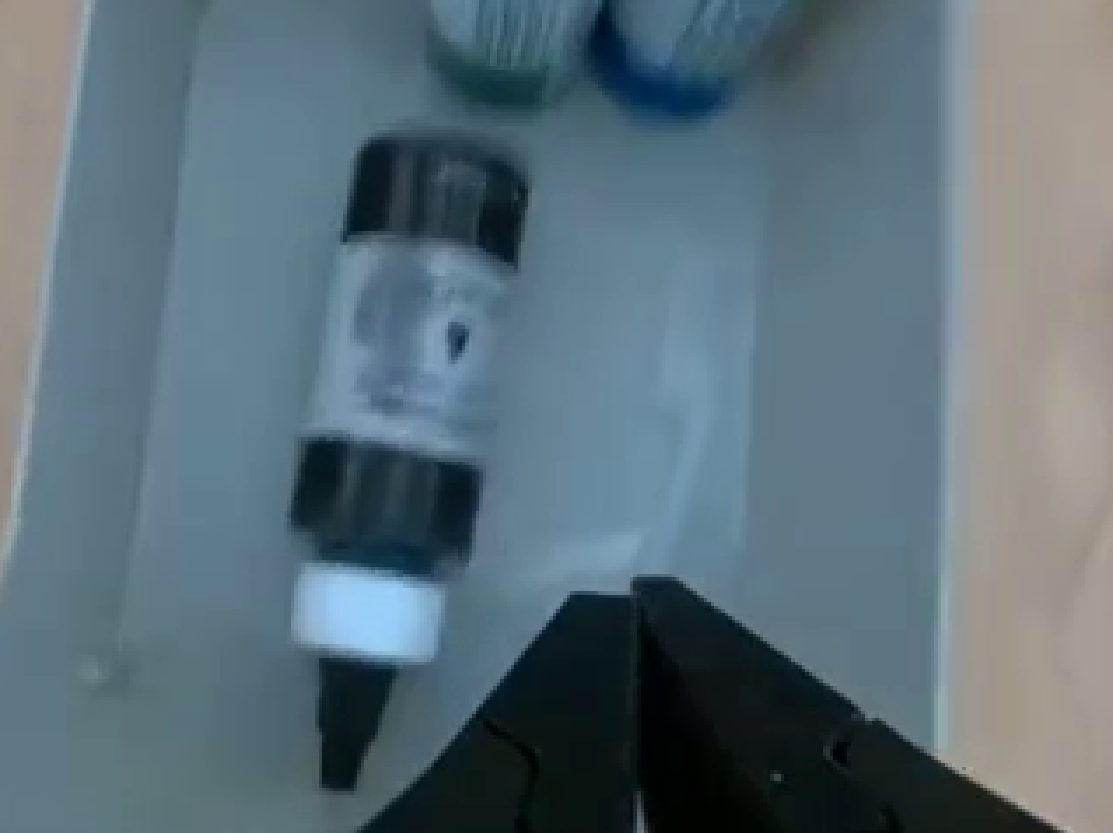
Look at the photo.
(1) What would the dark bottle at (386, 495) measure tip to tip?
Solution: It comes to about 11.7 cm.
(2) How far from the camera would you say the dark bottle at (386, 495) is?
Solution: Estimated at 19.2 cm.
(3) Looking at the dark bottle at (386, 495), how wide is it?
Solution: I'd estimate 3.2 cm.
